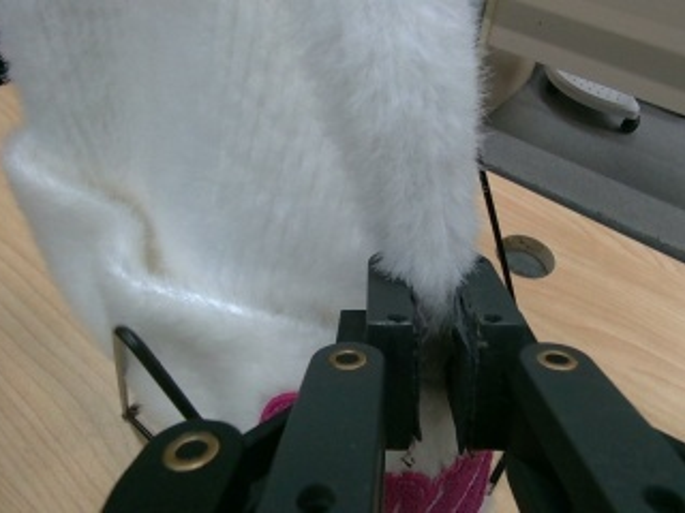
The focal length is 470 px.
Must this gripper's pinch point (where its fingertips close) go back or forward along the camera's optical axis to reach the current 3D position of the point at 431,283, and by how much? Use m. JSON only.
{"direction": "back", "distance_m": 0.020}

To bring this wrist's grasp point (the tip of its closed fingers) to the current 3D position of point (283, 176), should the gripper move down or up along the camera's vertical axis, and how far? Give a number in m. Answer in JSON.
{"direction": "up", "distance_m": 0.026}

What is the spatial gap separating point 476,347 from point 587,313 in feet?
0.99

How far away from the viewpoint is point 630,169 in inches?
56.29

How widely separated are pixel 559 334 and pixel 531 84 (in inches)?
69.56

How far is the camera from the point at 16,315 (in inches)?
12.98

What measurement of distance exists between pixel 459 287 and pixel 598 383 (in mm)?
33

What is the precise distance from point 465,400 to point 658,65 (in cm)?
134.0

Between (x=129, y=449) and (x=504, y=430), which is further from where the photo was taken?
(x=129, y=449)

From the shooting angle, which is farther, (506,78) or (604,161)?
(506,78)

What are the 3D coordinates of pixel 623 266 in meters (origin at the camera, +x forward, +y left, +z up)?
(0.366, -0.235, -0.008)

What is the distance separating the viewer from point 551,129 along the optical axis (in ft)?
5.21

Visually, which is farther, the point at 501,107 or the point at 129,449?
the point at 501,107

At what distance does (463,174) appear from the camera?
86 millimetres

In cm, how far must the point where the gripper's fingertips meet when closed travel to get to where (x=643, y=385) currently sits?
26.8

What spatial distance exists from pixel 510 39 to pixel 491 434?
4.746 ft

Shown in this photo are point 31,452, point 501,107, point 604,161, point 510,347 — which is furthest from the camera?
point 501,107

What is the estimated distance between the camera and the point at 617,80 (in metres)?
1.15

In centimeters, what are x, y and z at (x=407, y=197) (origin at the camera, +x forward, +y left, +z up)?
(8.9, -1.3, 1.1)

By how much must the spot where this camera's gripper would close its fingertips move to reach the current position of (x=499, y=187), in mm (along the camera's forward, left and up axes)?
(323, -132, 75)

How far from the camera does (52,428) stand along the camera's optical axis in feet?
0.91

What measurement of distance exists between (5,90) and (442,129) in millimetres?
596

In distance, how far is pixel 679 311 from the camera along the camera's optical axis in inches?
13.20

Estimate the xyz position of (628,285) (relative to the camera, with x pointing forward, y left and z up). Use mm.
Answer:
(351, -229, -23)

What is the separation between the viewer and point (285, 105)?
98mm

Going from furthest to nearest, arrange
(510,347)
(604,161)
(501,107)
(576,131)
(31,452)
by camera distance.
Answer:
(501,107) > (576,131) > (604,161) > (31,452) > (510,347)

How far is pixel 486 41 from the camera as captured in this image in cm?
133.3
